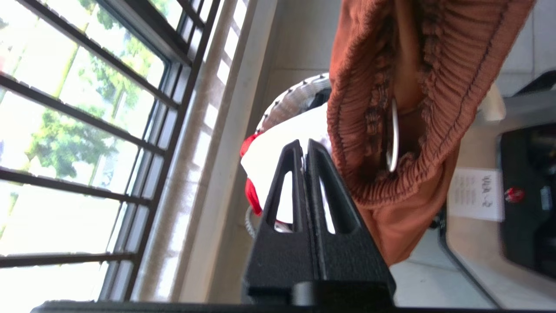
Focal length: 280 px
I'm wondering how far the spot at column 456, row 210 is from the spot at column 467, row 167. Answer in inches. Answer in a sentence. In the real scene, the spot at column 467, row 167 and the spot at column 456, row 210 are separated by 3.7 inches, point to point.
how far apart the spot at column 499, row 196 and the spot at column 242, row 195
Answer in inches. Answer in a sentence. Going straight from the spot at column 499, row 196 to the spot at column 242, row 195 covers 29.9 inches.
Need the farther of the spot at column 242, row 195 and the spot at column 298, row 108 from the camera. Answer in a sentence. Comparing the spot at column 298, row 108 and the spot at column 242, row 195, the more distant object is the spot at column 242, row 195.
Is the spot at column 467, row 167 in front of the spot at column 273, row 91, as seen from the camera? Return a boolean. True
